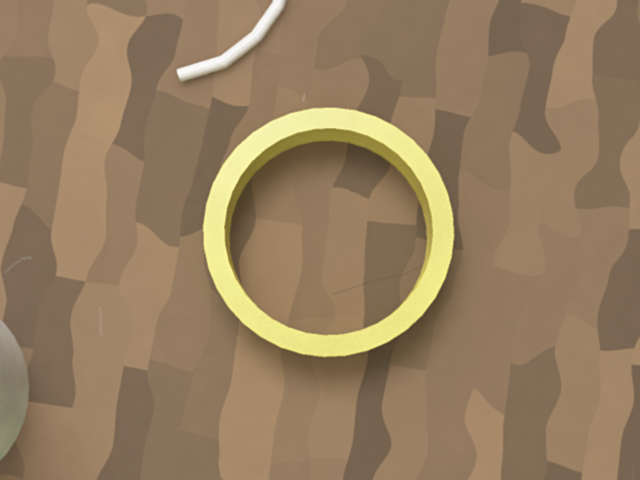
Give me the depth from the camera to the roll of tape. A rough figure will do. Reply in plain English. Roughly 17 inches.
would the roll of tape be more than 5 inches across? No
